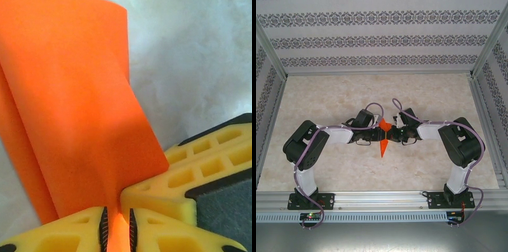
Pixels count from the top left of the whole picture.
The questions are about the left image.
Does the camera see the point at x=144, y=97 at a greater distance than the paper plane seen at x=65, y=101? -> yes
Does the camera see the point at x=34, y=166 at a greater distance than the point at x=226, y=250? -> yes
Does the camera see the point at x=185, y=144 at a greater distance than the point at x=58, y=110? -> yes
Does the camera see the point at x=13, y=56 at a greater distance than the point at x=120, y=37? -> no
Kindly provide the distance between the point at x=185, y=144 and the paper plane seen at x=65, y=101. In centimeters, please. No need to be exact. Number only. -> 6
